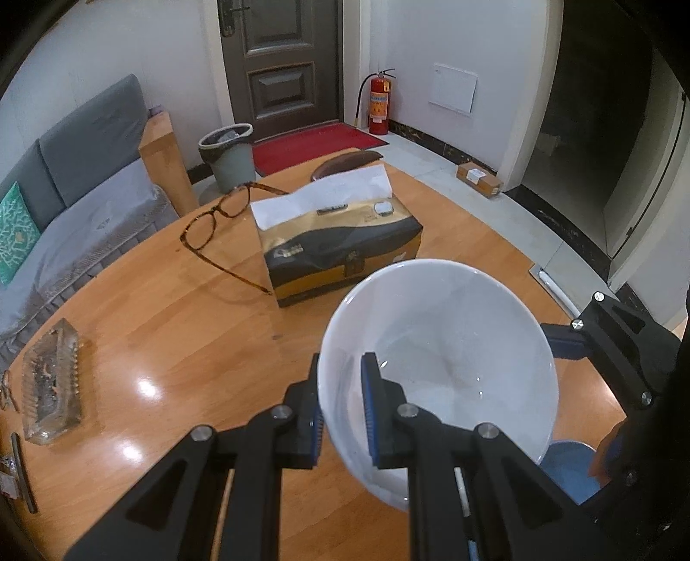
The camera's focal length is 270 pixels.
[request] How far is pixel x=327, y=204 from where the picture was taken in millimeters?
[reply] approx. 247mm
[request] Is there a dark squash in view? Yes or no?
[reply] no
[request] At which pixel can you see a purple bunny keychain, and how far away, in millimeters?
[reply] This image doesn't seem to have a purple bunny keychain in it.
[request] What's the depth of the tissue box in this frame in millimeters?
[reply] approx. 231mm
